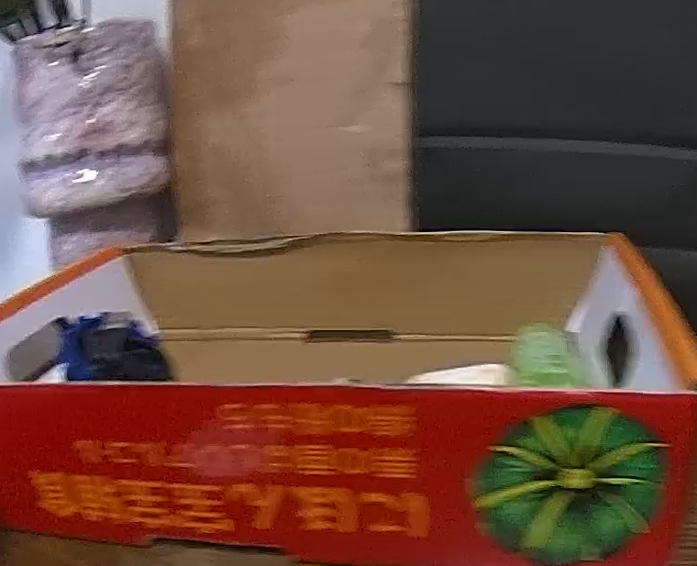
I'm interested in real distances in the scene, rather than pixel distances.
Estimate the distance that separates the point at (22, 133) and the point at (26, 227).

212 mm

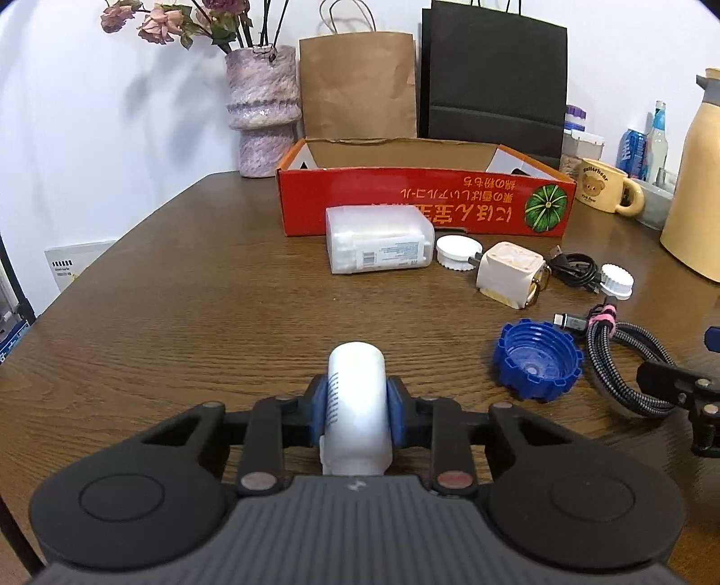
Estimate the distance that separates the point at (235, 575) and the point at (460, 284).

253 mm

